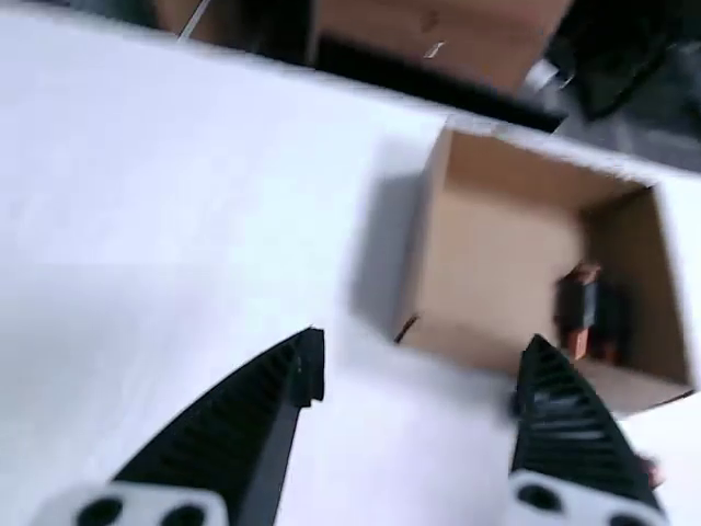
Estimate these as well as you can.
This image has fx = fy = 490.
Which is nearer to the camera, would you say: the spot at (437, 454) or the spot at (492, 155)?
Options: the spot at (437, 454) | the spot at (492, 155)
the spot at (437, 454)
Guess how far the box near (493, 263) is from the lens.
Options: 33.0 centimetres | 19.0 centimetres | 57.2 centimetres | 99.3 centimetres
33.0 centimetres
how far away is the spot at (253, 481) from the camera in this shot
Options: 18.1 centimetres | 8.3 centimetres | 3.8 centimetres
8.3 centimetres
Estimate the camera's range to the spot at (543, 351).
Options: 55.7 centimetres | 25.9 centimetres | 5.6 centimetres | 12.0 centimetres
12.0 centimetres
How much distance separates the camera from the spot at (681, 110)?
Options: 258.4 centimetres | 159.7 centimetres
159.7 centimetres
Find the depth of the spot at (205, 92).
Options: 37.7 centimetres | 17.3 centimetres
37.7 centimetres
